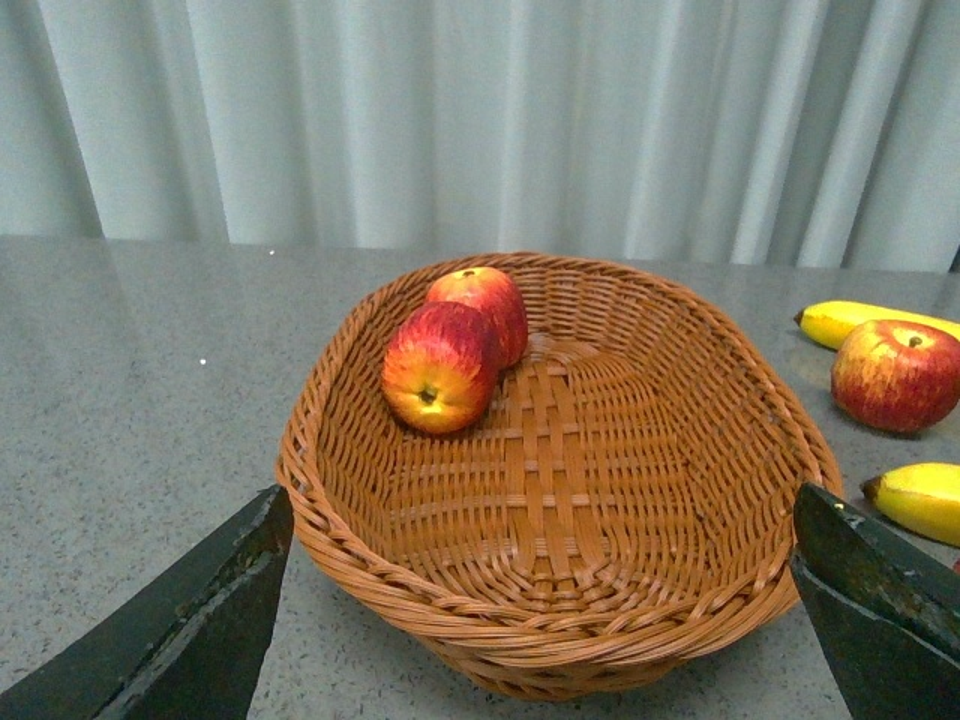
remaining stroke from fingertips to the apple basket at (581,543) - 12.2 centimetres
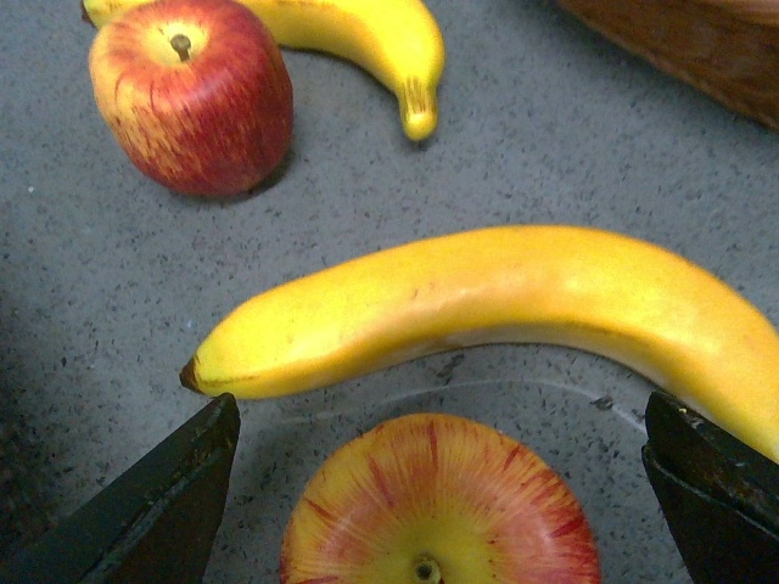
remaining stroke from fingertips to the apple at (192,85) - 9.3 centimetres
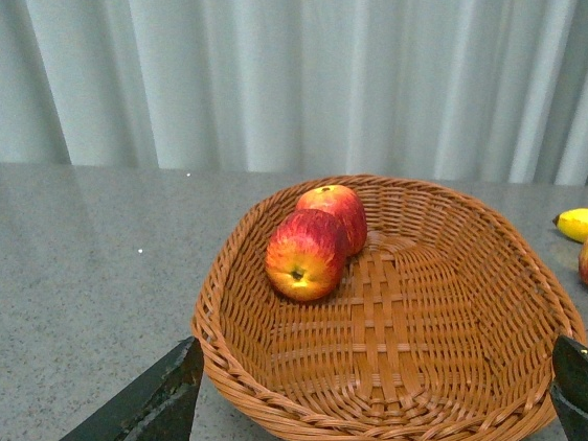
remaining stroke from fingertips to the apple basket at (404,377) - 12.2 centimetres
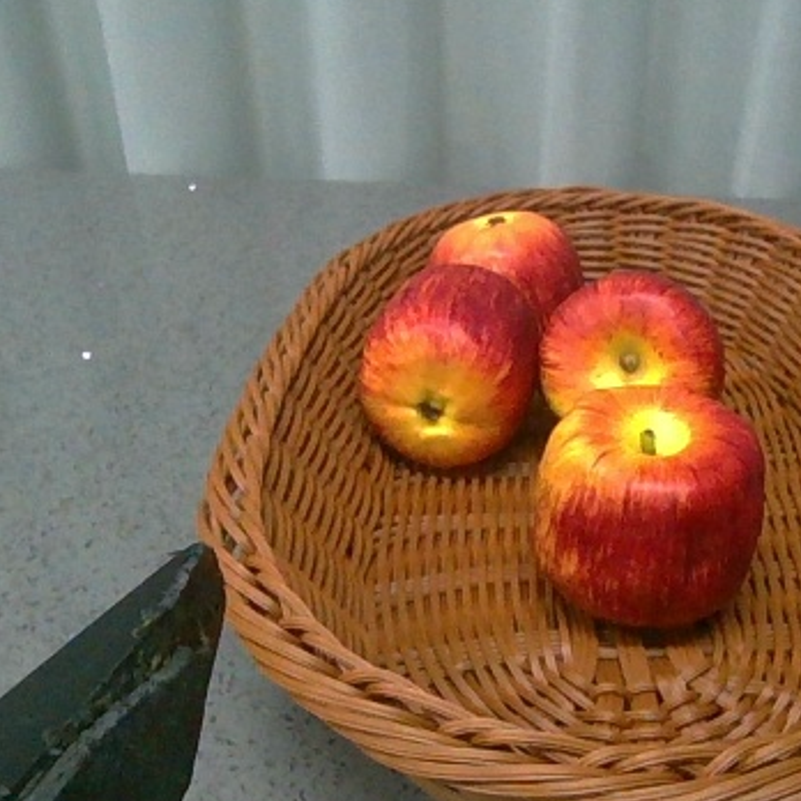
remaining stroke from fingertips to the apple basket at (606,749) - 4.1 centimetres
